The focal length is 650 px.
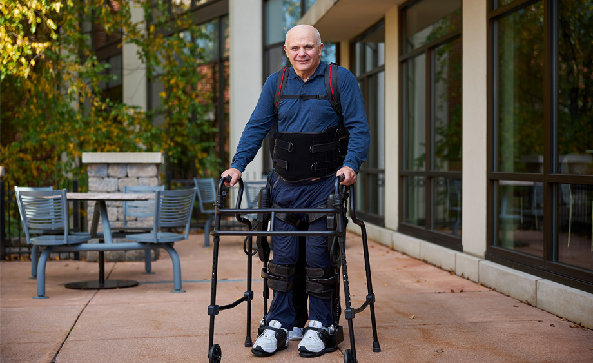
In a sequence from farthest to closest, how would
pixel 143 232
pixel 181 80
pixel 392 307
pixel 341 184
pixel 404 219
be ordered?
1. pixel 181 80
2. pixel 404 219
3. pixel 143 232
4. pixel 392 307
5. pixel 341 184

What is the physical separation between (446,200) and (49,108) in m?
7.48

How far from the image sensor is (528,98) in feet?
21.7

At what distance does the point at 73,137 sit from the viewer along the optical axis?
11297mm

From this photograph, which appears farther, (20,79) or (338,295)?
(20,79)

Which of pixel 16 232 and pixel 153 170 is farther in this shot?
pixel 16 232

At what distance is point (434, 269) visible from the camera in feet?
24.1

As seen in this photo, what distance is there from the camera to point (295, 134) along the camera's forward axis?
3.84 m

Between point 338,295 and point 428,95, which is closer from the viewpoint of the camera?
point 338,295

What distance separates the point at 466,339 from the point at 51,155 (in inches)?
366

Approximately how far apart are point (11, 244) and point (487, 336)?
6873 mm

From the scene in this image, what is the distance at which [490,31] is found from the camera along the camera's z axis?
6375 mm

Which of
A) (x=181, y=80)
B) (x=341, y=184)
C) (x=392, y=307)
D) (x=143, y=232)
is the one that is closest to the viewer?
(x=341, y=184)

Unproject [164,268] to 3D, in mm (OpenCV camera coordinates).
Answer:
(-1561, 1031, 7676)

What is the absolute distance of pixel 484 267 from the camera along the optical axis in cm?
621

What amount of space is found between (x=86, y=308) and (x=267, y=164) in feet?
31.2

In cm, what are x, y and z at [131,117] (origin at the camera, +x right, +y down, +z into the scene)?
(-303, -118, 1191)

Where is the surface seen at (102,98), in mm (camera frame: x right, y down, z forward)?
(-4950, -2125, 16562)

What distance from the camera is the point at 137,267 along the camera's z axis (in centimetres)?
786

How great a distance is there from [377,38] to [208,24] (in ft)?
20.9

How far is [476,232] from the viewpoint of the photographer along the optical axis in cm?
666

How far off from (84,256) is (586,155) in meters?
6.29

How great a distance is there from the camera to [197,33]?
512 inches
